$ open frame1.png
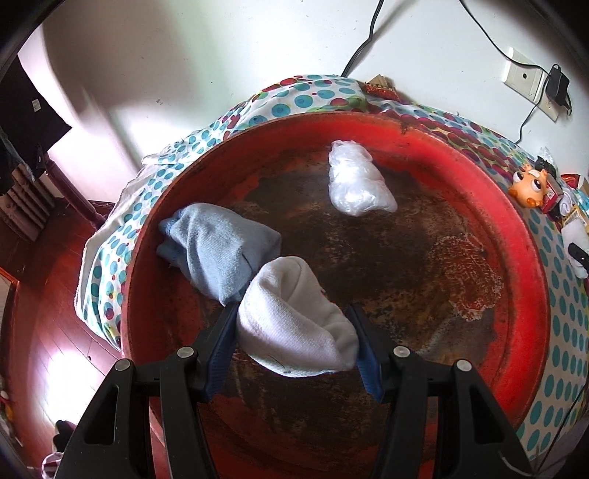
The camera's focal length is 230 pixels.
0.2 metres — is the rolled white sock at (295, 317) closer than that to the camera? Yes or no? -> Yes
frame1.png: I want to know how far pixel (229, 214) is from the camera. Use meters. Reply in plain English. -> I'd say 0.138 metres.
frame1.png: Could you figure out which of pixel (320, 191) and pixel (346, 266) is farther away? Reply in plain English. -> That would be pixel (320, 191).
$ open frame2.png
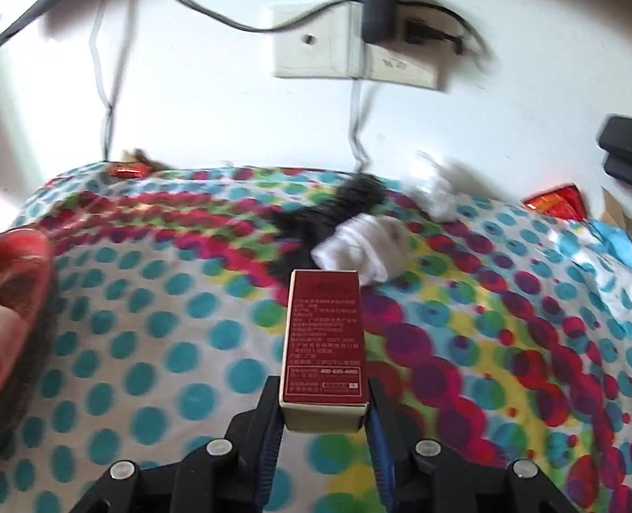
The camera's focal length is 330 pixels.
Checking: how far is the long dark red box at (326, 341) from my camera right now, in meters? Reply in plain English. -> Maybe 0.112 metres.
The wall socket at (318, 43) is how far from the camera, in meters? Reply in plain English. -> Approximately 0.281 metres.
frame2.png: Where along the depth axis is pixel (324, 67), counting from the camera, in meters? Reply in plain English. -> About 0.298 metres.
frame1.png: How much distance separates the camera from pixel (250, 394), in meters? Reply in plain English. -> Pixel (250, 394) sits about 0.117 metres away.
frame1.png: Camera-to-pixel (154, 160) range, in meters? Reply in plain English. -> 0.477 metres, roughly.
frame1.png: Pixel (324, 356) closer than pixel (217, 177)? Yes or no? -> Yes
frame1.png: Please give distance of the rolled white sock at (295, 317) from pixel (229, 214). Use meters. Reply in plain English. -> Looks like 0.083 metres.
